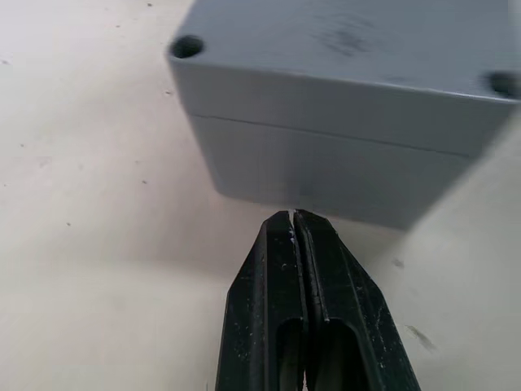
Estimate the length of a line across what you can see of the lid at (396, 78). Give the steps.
Real span ≈ 6.7 cm
Endpoints: (177, 78), (514, 78)
Apparent span = 514 − 177 = 337 px
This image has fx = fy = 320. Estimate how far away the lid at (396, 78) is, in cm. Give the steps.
Distance = focal length × real span ÷ apparent span = 320 × 6.7 ÷ 337 = 6.4 cm
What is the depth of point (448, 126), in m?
0.064
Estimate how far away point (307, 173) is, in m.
0.088
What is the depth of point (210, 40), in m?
0.069
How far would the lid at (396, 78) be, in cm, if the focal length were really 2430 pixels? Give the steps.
Distance = focal length × real span ÷ apparent span = 2430 × 6.7 ÷ 337 = 48.3 cm
